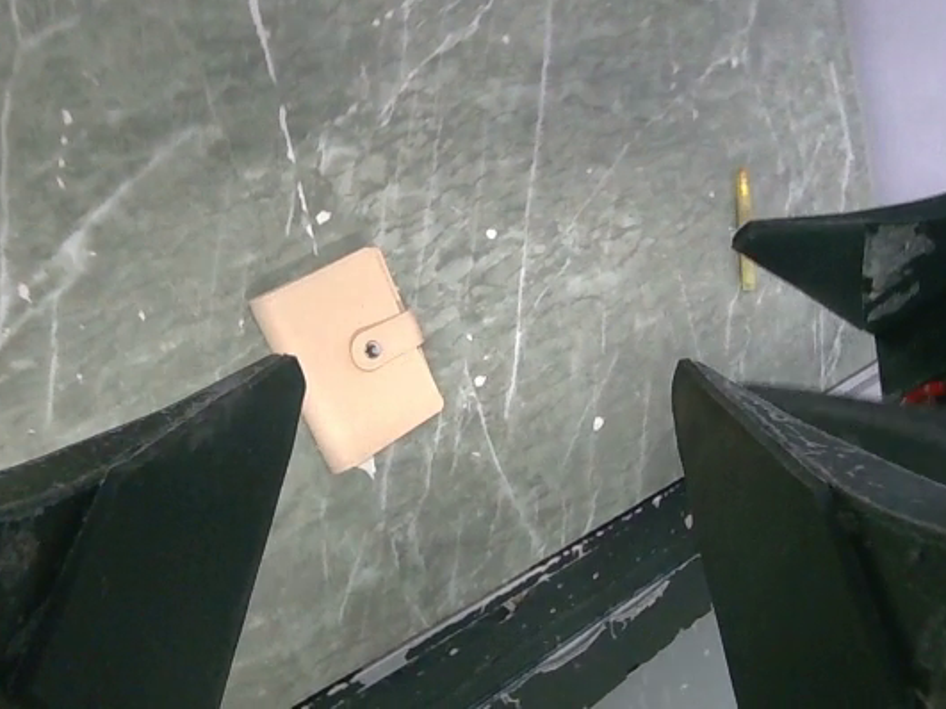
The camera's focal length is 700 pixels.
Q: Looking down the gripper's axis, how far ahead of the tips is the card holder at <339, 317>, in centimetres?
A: 14.8cm
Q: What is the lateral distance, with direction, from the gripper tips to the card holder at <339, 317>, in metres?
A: left 0.097m
